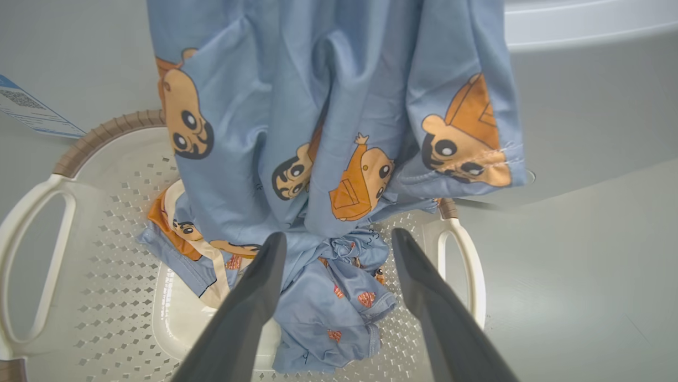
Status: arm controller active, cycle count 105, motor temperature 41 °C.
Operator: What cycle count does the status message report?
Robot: 105 cycles
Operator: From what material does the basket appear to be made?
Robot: Plastic
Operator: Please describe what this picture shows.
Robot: Blue fabric printed with cartoon figures hangs above and lies inside a light-coloured laundry basket, with two dark gripper fingers in the foreground.
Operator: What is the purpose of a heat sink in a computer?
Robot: A heat sink draws heat away from components such as the processor to prevent overheating.
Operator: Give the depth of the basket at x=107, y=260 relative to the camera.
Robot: About 203 mm from the camera.
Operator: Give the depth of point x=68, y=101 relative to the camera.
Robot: Looks like 196 mm.
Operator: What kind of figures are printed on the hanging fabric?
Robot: Cartoon characters
